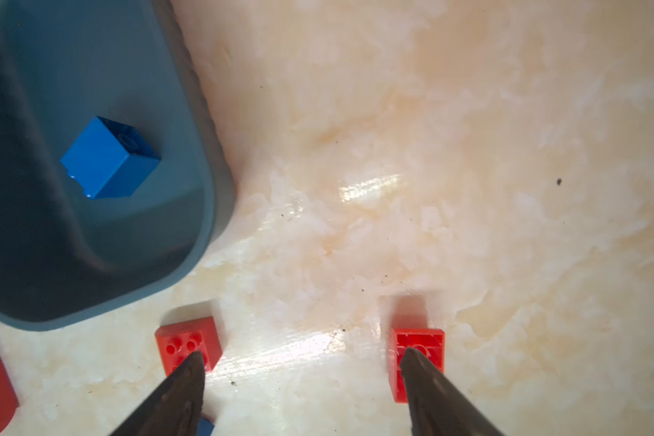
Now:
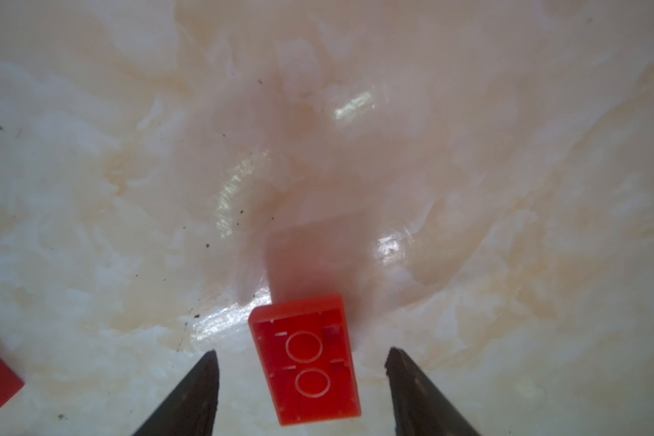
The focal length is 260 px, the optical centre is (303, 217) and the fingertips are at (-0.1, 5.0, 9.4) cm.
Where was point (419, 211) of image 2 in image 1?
[479, 294]
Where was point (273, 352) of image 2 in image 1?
[400, 354]
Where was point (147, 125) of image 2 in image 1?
[352, 227]
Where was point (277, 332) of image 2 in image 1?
[404, 343]
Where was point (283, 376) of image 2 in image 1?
[401, 371]
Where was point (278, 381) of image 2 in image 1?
[397, 373]
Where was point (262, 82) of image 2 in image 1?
[411, 220]
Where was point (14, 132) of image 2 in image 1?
[287, 218]
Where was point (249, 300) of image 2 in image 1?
[377, 326]
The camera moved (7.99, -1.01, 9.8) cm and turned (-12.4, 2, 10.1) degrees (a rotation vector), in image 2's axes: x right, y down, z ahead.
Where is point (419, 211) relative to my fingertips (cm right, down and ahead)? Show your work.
In image 1: (479, 294)
Lens distortion: small
Without the rotation = (479, 294) rotated by (12.4, -2, -10.1) degrees = (467, 206)
Disparity in x = 467 - 419 = 48 px
Pixels from centre = 467 - 303 = 164 px
Depth = (focal length * move right - pixels from centre * move ahead) / disparity = (260 * 7.99 - 164 * 9.8) / 48 = (2077.4 - 1607.2) / 48 = 470.2 / 48 = 9.8 cm
Right of the camera = (x - centre x) * depth / focal length = (419 - 303) * 9.8 / 260 = 4.4 cm
Down from the camera = (y - centre y) * depth / focal length = (211 - 217) * 9.8 / 260 = -0.2 cm
From the fingertips = (right, down, depth) - fingertips = (4.4, -0.2, 9.8) - (-0.1, 5.0, 9.4) = (4.5, -5.2, 0.4) cm
Between the fingers? no
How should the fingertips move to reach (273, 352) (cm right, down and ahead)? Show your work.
In image 1: (400, 354)
Lens distortion: small
Without the rotation = (400, 354) rotated by (12.4, -2, -10.1) degrees = (399, 271)
Disparity in x = 399 - 273 = 126 px
Pixels from centre = 399 - 303 = 96 px
Depth = (focal length * move right - pixels from centre * move ahead) / disparity = (260 * 7.99 - 96 * 9.8) / 126 = (2077.4 - 940.8) / 126 = 1136.6 / 126 = 9.0 cm
Right of the camera ~ -1.0 cm
Down from the camera ~ 4.4 cm
From the fingertips = (right, down, depth) - fingertips = (-1.0, 4.4, 9.0) - (-0.1, 5.0, 9.4) = (-0.9, -0.6, -0.4) cm
Between the fingers? yes
